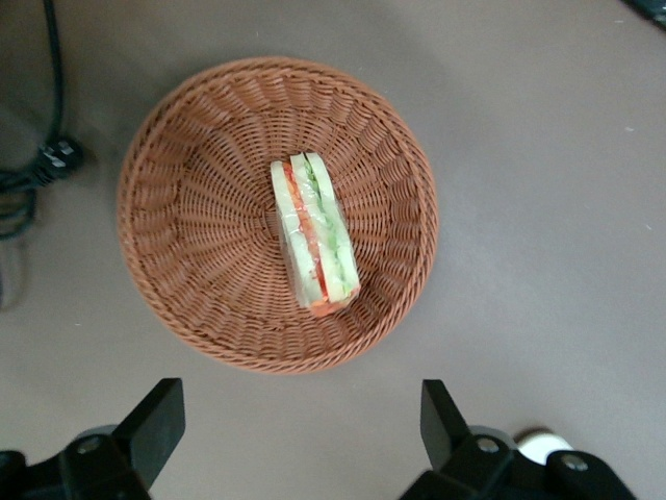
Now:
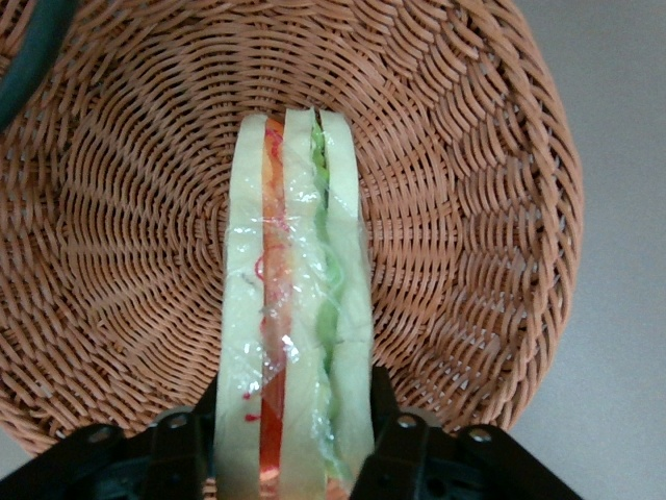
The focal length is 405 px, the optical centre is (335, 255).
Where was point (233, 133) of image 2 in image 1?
[264, 172]
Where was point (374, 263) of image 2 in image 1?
[347, 219]
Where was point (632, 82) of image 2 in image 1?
[454, 101]
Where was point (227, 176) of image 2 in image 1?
[266, 193]
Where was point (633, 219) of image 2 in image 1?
[474, 168]
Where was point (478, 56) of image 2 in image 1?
[371, 116]
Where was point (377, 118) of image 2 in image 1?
[332, 148]
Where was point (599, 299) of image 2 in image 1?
[469, 212]
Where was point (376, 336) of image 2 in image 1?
[357, 257]
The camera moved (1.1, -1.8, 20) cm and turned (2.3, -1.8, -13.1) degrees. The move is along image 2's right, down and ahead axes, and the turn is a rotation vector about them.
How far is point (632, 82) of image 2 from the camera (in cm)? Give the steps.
Same point in image 1: (454, 101)
Lens distortion: small
With the camera's turn undone = (454, 101) rotated by (-2.3, 1.8, 13.1) degrees = (496, 150)
Parallax in x = 496 - 632 = -136 px
Pixels from centre = 496 - 335 = 161 px
Depth = (focal length · move right - pixels from centre · move ahead) / parallax = (405 · 1.1 - 161 · 20) / (-136) = (445.5 - 3220) / (-136) = -2774.5 / (-136) = 20.4 cm
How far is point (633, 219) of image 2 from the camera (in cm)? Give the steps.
Same point in image 1: (474, 168)
Lens distortion: small
With the camera's turn undone = (474, 168) rotated by (-2.3, 1.8, 13.1) degrees = (502, 219)
Parallax in x = 502 - 633 = -131 px
Pixels from centre = 502 - 335 = 167 px
Depth = (focal length · move right - pixels from centre · move ahead) / parallax = (405 · 1.1 - 167 · 20) / (-131) = (445.5 - 3340) / (-131) = -2894.5 / (-131) = 22.1 cm
